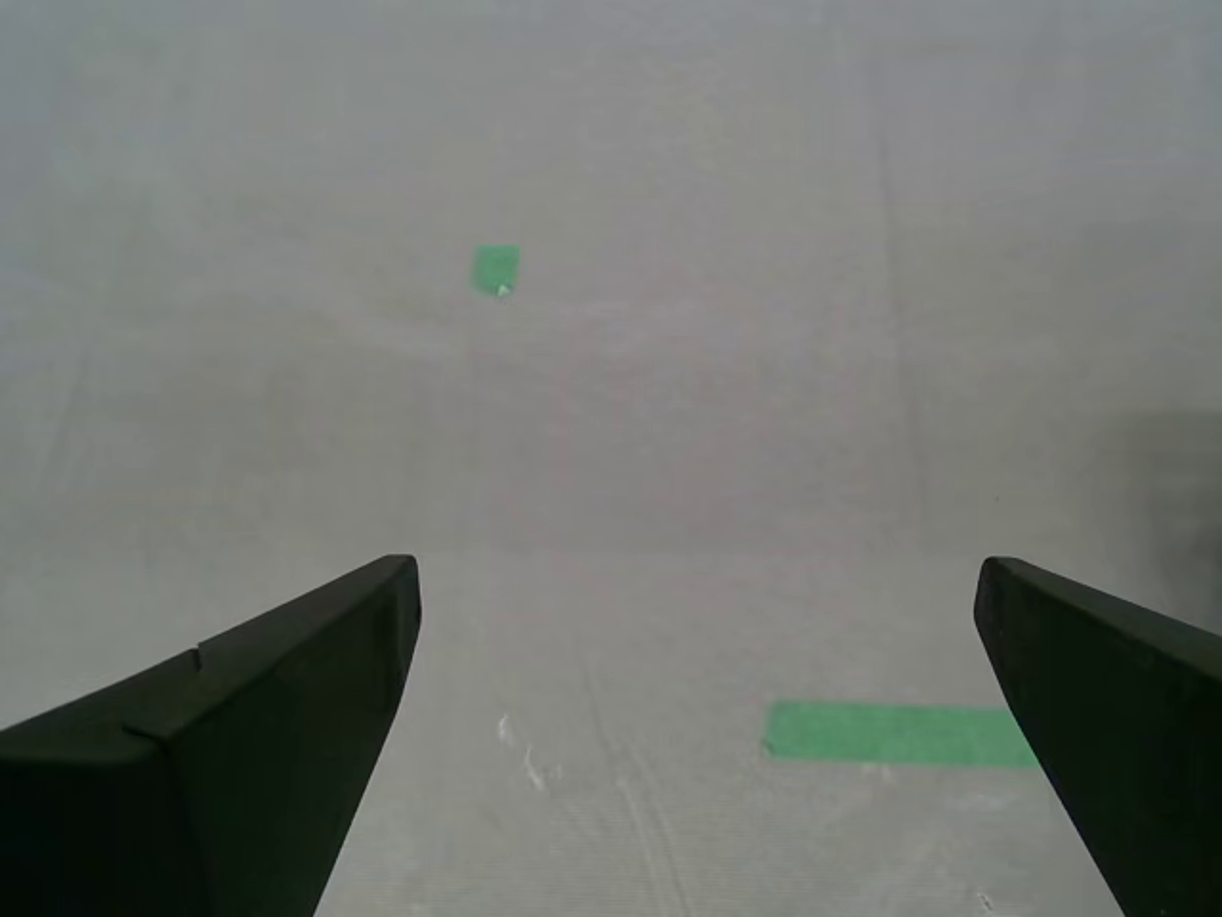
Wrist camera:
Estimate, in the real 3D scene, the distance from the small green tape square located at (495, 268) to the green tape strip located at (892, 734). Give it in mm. Around 241 mm
